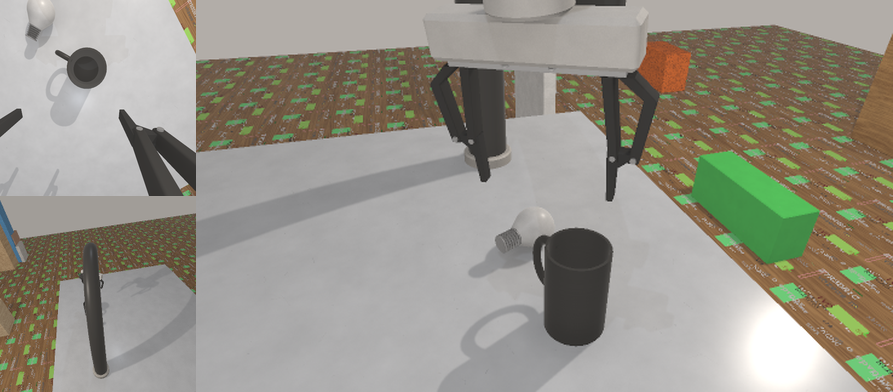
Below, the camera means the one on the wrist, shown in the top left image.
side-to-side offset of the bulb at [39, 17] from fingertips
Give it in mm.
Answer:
81 millimeters to the left to line up with the bulb at [39, 17].
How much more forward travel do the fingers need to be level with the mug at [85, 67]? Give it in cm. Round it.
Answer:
Something like 20 centimeters.
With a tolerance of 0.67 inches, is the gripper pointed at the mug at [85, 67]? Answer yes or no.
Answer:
no
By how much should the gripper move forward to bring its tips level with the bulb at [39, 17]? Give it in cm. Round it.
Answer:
About 16 centimeters, forward only.
